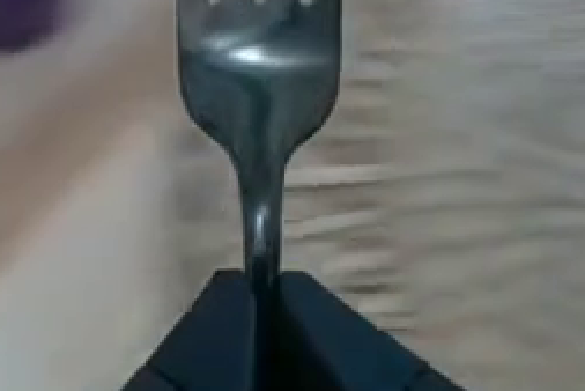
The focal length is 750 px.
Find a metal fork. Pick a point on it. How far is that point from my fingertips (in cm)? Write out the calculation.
Where the fingertips would meet: at (266, 311), depth ≈ 11.0 cm
Metal fork: at (255, 45), depth ≈ 10.6 cm
Ahead = object depth - fingertip depth = 10.6 - 11.0 = -0.4 cm
Right of the fingertips ≈ -0.2 cm
Down from the fingertips ≈ -3.8 cm
Distance = sqrt(ahead^2 + right^2 + down^2) = sqrt((-0.4)^2 + (-0.2)^2 + (-3.8)^2) = 3.8 cm
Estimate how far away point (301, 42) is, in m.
0.106
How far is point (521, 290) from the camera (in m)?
0.253
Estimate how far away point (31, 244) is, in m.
0.223
